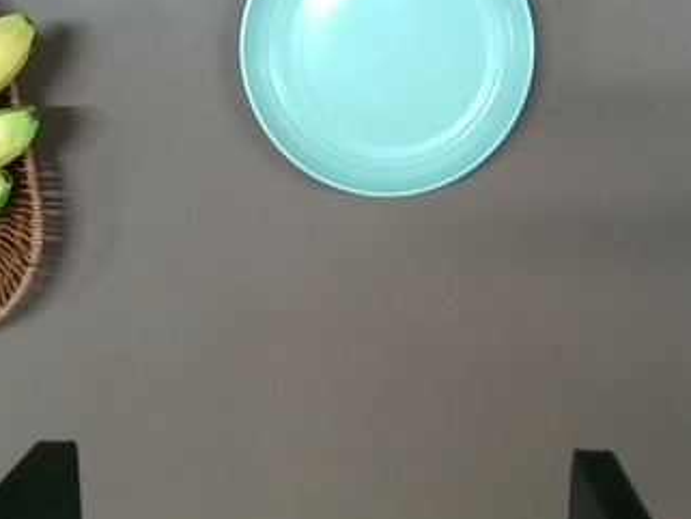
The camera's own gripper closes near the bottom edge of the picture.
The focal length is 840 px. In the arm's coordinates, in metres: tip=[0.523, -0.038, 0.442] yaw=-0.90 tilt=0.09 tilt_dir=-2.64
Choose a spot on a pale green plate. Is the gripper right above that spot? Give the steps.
Pale green plate: at (386, 46)
Going straight down, the gripper lands at: (373, 163)
Gap right in the picture ≈ 0.010 m
Gap up in the picture ≈ 0.082 m
Picture right, in the arm's axes = (cos(yaw), sin(yaw)) = (cos(-0.90), sin(-0.90)) = (0.622, -0.783)
Picture up, in the arm's axes = (-sin(yaw), cos(yaw)) = (0.783, 0.622)
Move = gap right × picture right + gap up × picture up = 0.010 × (0.622, -0.783) + 0.082 × (0.783, 0.622) = (0.070, 0.043) m
Target = tip + move = (0.523, -0.038) + (0.070, 0.043) = (0.593, 0.005) m
Length of the move = √(0.070² + 0.043²) = 0.082 m
Lined up (within 0.02 m)? 0.082 ≥ 0.02, so no
